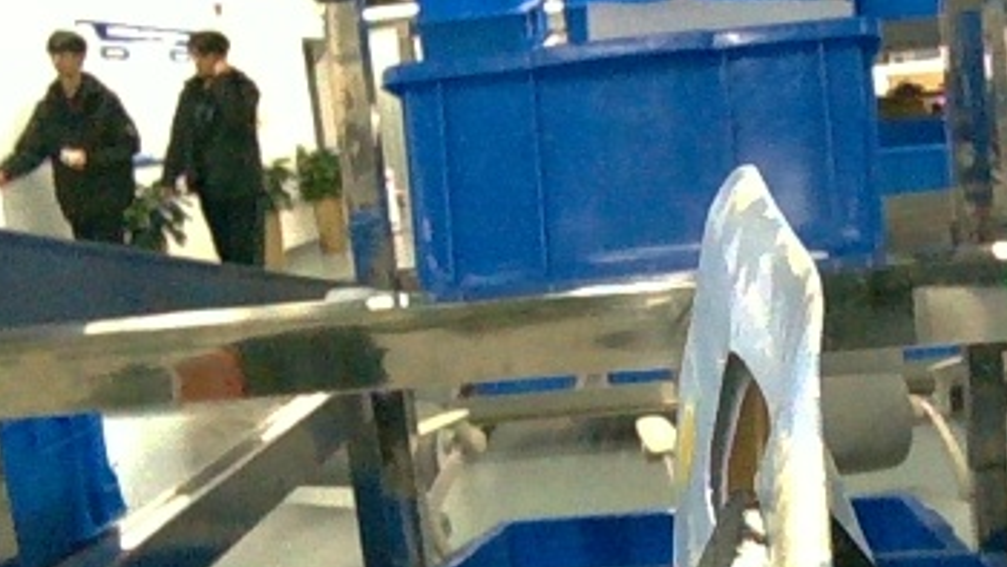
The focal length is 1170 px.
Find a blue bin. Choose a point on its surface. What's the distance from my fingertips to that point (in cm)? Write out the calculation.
Where the fingertips would meet: at (763, 535), depth ≈ 10.0 cm
Blue bin: at (568, 165), depth ≈ 82.1 cm
Ahead = object depth - fingertip depth = 82.1 - 10.0 = 72.1 cm
Right of the fingertips ≈ -7.5 cm
Down from the fingertips ≈ -9.8 cm
Distance = √(ahead² + right² + down²) = √(72.1² + (-7.5)² + (-9.8)²) = 73.1 cm
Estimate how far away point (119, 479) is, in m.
1.008
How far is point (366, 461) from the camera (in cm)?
129.0
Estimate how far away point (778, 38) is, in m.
0.801
